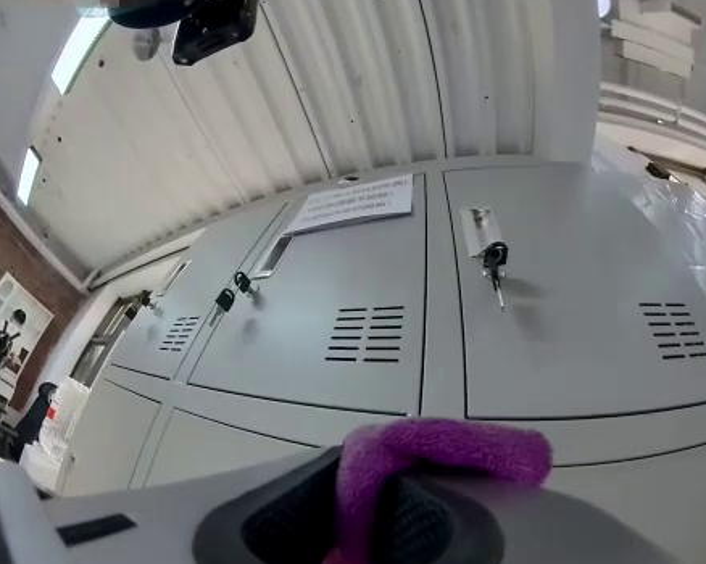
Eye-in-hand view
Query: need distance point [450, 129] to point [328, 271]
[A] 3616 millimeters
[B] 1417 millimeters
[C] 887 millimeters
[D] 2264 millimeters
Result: [B]
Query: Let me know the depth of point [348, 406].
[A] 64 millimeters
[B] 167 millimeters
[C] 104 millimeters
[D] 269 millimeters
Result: [B]
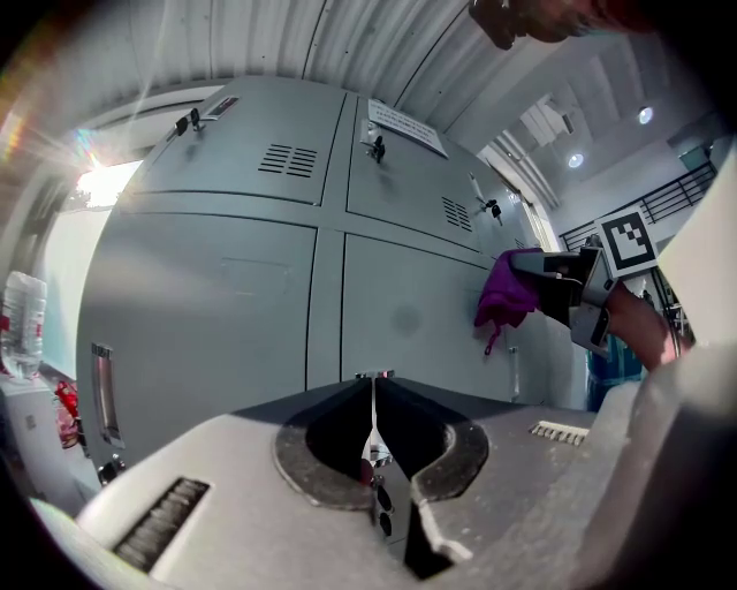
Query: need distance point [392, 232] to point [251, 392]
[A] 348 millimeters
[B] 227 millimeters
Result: [B]
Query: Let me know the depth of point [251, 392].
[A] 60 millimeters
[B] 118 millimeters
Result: [B]
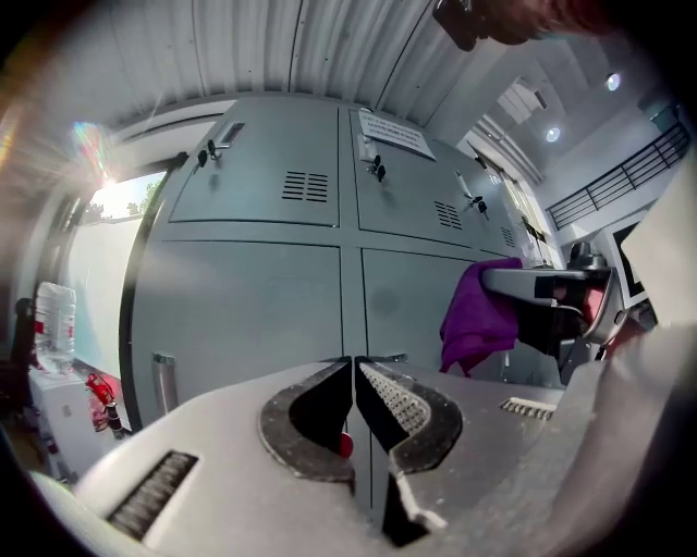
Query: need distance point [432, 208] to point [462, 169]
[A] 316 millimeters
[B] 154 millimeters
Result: [A]
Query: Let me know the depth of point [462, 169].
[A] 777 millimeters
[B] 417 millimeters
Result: [B]
